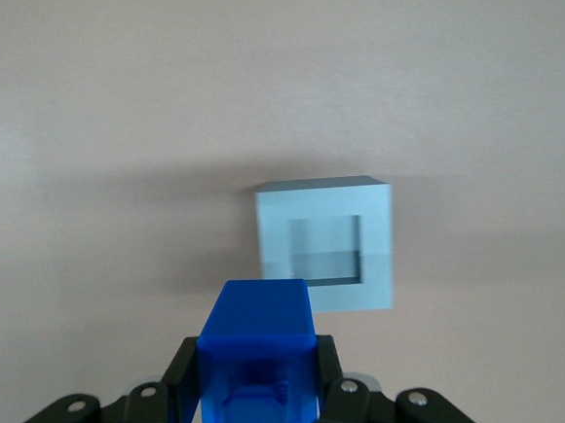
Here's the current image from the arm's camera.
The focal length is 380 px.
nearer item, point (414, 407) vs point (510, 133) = point (414, 407)
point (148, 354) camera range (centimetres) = 36.7
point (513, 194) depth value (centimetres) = 32.9
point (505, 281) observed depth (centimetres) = 34.2
